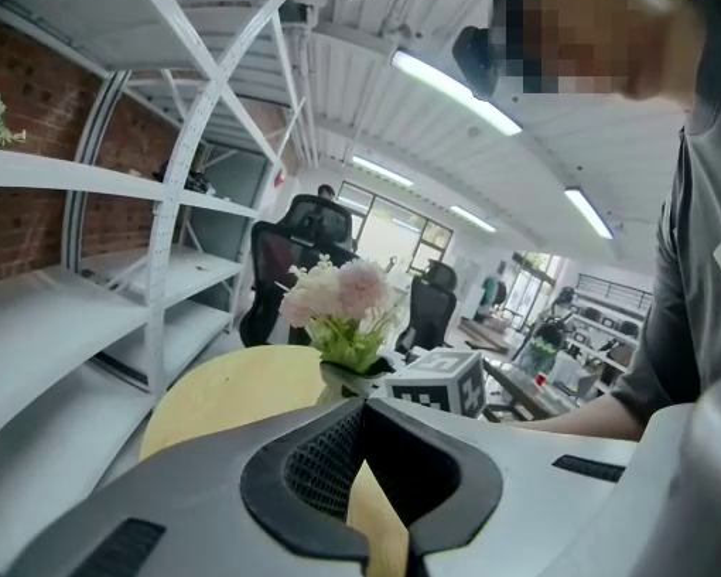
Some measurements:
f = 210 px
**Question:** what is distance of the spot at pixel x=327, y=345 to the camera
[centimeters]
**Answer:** 25.2 centimeters or so.

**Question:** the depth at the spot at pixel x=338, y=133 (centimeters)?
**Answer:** I'd estimate 308.0 centimeters.

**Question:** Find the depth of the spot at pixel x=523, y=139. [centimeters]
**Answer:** It's 162.2 centimeters away.

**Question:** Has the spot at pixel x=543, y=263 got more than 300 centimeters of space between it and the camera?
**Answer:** Yes.

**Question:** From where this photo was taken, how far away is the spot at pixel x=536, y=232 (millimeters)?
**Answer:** It's 3933 millimeters away.

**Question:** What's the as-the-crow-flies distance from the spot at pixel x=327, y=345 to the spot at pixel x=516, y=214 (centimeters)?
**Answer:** ~493.8 centimeters

